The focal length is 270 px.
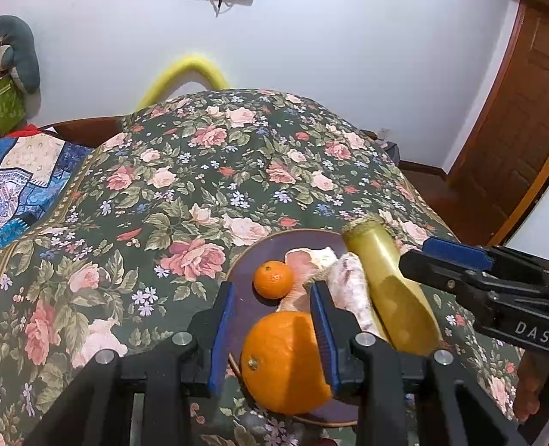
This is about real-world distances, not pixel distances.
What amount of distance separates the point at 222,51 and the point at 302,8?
0.458 metres

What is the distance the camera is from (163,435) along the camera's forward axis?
1.57 inches

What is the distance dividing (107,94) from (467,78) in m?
2.382

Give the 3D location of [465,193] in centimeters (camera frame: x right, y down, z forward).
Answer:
(156.8, -24.5, 175.2)

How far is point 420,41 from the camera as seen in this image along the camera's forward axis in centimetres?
117.1

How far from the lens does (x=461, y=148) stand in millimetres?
1768

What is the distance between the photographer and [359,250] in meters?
0.188

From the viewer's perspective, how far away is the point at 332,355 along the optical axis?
73 millimetres

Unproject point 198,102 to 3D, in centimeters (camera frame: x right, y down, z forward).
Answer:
(-15.5, -24.5, 48.5)

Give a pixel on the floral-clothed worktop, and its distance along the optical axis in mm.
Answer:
[189,186], 313 mm

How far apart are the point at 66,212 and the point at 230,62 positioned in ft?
3.744

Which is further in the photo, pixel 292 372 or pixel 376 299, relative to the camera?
pixel 376 299

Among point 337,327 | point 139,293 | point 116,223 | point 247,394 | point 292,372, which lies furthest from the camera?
point 116,223

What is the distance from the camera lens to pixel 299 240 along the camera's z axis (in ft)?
0.890

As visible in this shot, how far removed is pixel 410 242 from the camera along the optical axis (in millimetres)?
343

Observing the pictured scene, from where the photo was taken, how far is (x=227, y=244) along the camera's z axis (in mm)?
270

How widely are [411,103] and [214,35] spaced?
1328 mm

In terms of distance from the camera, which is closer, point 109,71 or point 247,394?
point 247,394
